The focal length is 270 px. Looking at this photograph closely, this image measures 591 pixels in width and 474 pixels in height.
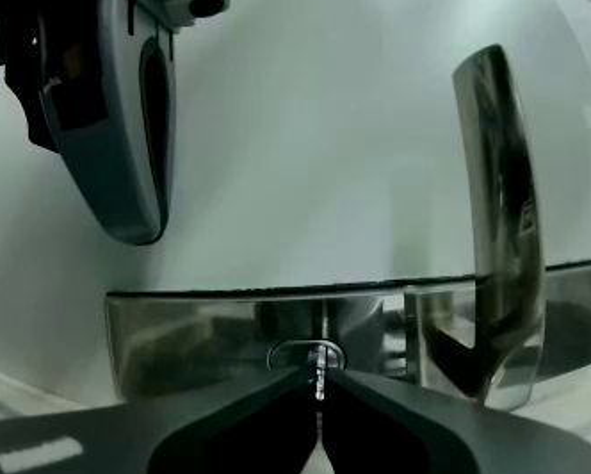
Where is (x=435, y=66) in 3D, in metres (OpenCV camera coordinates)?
(0.087, -0.112, 0.142)

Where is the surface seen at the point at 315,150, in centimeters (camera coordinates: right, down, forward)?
(1.1, -4.9, 14.9)

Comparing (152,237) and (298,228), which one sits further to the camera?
(298,228)

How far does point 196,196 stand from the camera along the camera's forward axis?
157mm

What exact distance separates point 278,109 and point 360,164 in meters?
0.06

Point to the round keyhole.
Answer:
(303,359)

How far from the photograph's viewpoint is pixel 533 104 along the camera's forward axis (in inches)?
5.09

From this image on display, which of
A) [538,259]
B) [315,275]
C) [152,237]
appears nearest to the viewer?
[538,259]

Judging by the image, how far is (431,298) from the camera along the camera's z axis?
0.12 m

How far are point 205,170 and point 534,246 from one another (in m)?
0.16

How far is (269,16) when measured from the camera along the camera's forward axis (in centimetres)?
16.3

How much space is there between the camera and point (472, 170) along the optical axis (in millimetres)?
82

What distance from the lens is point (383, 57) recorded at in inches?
5.81

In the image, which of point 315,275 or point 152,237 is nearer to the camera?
point 152,237

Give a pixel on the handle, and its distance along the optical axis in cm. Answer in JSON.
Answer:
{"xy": [501, 216], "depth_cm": 7.0}

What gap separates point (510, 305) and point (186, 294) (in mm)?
155

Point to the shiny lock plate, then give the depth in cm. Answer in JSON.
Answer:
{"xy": [196, 337], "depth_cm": 13.7}

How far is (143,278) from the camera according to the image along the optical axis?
15.6cm

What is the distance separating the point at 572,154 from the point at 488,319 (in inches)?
6.23

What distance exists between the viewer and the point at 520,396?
0.06m
